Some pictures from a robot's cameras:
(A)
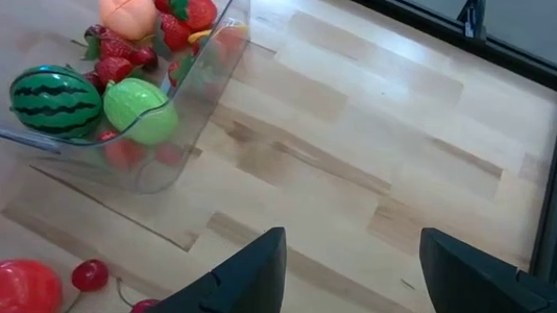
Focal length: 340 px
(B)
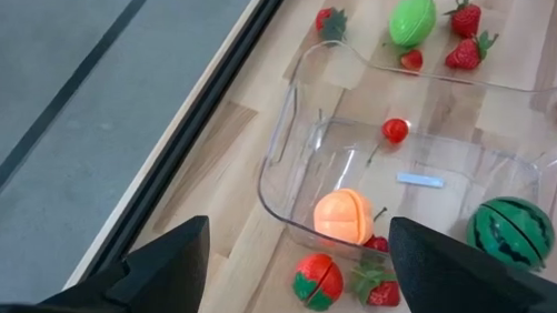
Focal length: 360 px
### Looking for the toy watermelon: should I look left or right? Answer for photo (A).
left

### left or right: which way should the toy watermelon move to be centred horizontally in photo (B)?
left

